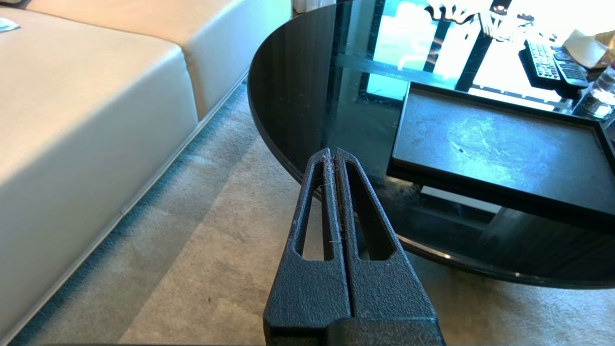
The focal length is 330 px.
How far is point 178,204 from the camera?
100.6 cm

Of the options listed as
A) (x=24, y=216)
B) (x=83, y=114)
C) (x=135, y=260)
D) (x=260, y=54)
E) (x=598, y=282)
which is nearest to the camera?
(x=598, y=282)

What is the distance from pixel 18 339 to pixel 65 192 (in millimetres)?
391

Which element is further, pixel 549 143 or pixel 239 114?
pixel 239 114

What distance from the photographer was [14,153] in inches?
20.86

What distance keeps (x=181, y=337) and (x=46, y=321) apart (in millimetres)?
318

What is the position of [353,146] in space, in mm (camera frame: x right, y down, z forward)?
(77, -43, 548)

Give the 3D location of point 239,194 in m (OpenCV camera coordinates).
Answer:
(-0.218, 0.070, 1.039)

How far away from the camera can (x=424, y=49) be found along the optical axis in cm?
81.9

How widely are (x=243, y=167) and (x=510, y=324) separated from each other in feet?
2.885

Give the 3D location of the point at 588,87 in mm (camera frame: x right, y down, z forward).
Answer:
(615, -188, 719)

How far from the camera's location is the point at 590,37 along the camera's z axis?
78.3cm

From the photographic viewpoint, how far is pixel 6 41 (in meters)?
0.787

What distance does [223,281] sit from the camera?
0.830 metres

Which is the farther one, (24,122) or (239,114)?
(239,114)

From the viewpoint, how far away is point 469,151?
0.550 meters

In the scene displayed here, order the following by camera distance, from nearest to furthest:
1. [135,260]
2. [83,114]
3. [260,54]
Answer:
[83,114] < [260,54] < [135,260]

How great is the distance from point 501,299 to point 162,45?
108.4cm

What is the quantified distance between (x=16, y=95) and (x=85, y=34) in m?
0.283

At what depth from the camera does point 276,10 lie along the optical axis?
4.685 feet

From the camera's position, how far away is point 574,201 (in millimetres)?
481

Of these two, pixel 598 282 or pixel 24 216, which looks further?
pixel 24 216

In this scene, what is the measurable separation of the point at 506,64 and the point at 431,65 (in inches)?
7.49
